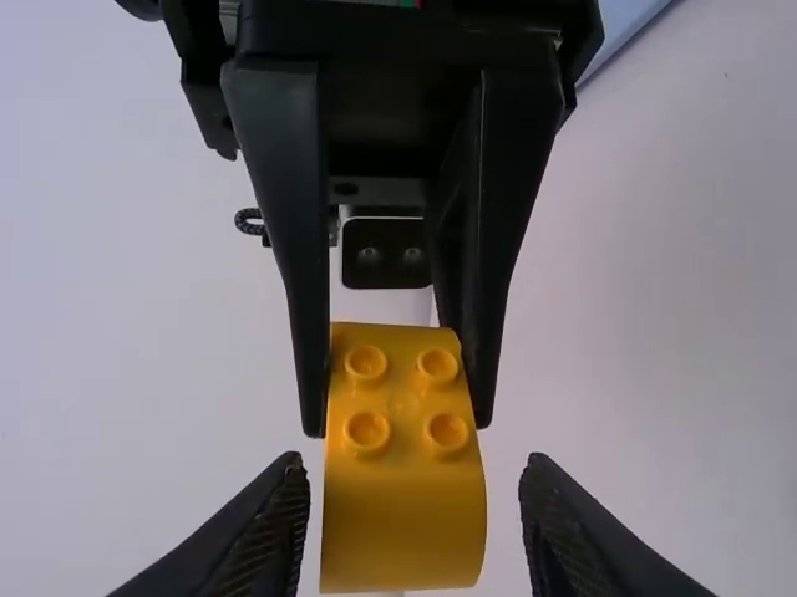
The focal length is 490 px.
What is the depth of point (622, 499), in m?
0.277
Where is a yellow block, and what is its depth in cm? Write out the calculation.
Position in the image: (405, 527)
Edges: (325, 457), (481, 463)
Size in pixels = sqrt((481 - 325)**2 + (463 - 457)**2) = 156 px
Physical size ~ 3.1 cm
Depth = focal length * physical size / size in pixels = 490 * 3.1 / 156 = 9.7 cm
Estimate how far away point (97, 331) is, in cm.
46.5
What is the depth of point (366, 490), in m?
0.091
